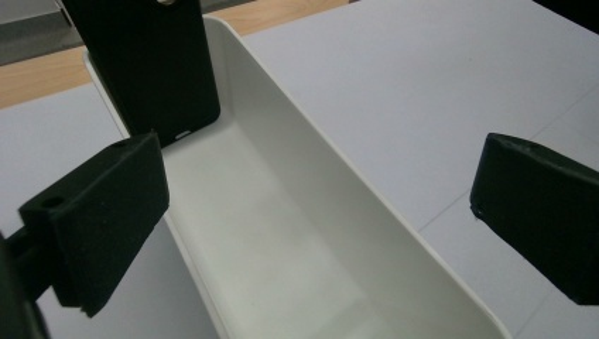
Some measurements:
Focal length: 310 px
How far does the spot at (560, 197) lie from the point of view of this shot in mm? Answer in JSON.
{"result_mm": 64}
When you look at this picture and think about how far things are from the camera, which would you say is nearer, the phone or the spot at (421, 140)? Answer in JSON.
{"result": "phone"}
